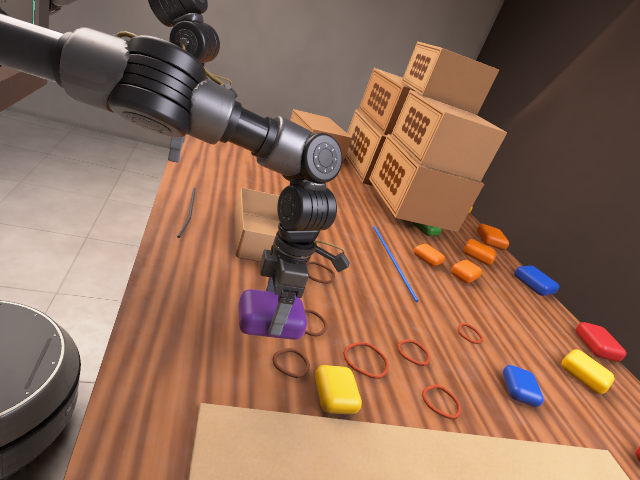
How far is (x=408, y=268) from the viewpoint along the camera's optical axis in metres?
1.39

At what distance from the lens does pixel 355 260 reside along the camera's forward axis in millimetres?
1322

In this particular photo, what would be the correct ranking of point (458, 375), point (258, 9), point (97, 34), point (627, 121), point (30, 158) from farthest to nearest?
point (258, 9)
point (30, 158)
point (627, 121)
point (458, 375)
point (97, 34)

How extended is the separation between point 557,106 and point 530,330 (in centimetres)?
194.8

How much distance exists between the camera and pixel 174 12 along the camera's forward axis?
75.3 cm

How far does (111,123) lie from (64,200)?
116.8 cm

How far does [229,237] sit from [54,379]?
0.64 meters

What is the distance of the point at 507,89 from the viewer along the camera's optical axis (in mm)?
3124

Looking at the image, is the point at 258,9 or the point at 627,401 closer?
the point at 627,401

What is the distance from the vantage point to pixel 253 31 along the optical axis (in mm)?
3144

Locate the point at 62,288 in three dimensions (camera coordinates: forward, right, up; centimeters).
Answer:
(182.3, -111.6, -21.0)

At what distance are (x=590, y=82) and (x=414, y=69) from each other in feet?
4.41

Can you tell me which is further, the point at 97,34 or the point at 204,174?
the point at 204,174

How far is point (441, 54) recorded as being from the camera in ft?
5.21

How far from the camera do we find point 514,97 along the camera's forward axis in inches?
119.59

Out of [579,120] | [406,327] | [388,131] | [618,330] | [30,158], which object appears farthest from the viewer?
[30,158]

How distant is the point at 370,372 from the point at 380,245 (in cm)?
63.0

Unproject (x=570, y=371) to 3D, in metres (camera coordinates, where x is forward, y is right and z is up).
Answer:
(1.154, 0.687, -0.361)

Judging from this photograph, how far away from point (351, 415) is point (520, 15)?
3403 mm

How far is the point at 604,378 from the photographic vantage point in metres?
1.11

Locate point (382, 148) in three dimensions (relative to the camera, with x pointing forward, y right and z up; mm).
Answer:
(1850, 275, 402)

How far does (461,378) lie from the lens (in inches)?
39.28

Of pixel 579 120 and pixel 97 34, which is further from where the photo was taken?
pixel 579 120
